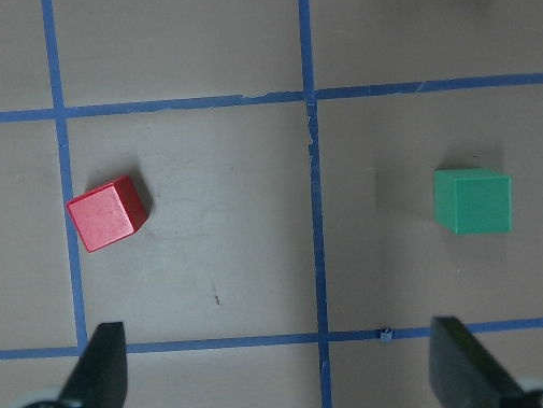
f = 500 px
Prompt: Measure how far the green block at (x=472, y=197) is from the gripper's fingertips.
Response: 329 millimeters.

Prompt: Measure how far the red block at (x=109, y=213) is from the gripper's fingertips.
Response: 303 millimeters.

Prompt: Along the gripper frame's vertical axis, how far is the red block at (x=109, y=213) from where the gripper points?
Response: 28 millimeters down.

